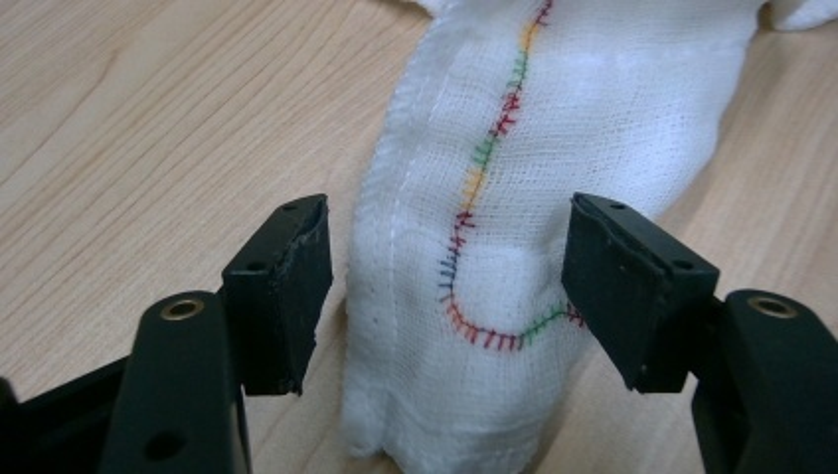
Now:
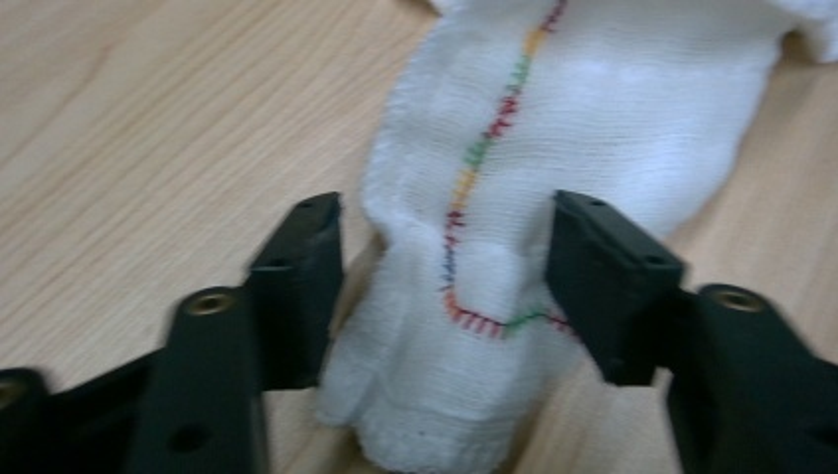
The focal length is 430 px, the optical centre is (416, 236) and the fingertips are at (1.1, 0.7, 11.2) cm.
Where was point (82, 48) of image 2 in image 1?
[94, 51]
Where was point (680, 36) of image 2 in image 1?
[669, 17]
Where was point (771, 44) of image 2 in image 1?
[752, 17]
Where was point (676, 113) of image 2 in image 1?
[673, 94]
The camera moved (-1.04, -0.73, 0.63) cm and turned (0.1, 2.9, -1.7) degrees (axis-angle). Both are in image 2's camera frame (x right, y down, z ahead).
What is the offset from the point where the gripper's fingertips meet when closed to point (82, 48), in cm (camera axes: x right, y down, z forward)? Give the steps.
Match in image 1: (94, 51)
Lens distortion: small
Without the rotation = (94, 51) rotated by (-0.1, -2.9, 1.7) degrees = (65, 34)
Parallax in x = 65 − 82 = -17 px
Pixels from centre = 65 − 416 = -351 px
Depth = (focal length × move right − pixels from centre × move ahead) ÷ parallax = (430 × (-1.04) − (-351) × 0.63) ÷ (-17) = (-447.2 − (-221.13)) ÷ (-17) = -226.07 ÷ (-17) = 13.3 cm
Right of the camera ≈ -10.5 cm
Down from the camera ≈ -5.9 cm
From the fingertips = (right, down, depth) − fingertips = (-10.5, -5.9, 13.3) − (1.1, 0.7, 11.2) = (-11.6, -6.6, 2.1) cm
Would the fingertips close on that exact spot? no
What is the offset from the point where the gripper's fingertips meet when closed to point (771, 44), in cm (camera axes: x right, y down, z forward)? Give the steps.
Match in image 1: (752, 17)
Lens distortion: small
Without the rotation = (752, 17) rotated by (-0.1, -2.9, 1.7) degrees = (724, 35)
Parallax in x = 724 − 771 = -47 px
Pixels from centre = 724 − 416 = 308 px
Depth = (focal length × move right − pixels from centre × move ahead) ÷ parallax = (430 × (-1.04) − 308 × 0.63) ÷ (-47) = (-447.2 − 194.04) ÷ (-47) = -641.24 ÷ (-47) = 13.6 cm
Right of the camera ≈ 11.4 cm
Down from the camera ≈ -6.2 cm
From the fingertips = (right, down, depth) − fingertips = (11.4, -6.2, 13.6) − (1.1, 0.7, 11.2) = (10.3, -6.9, 2.4) cm
Would the fingertips close on that exact spot? no
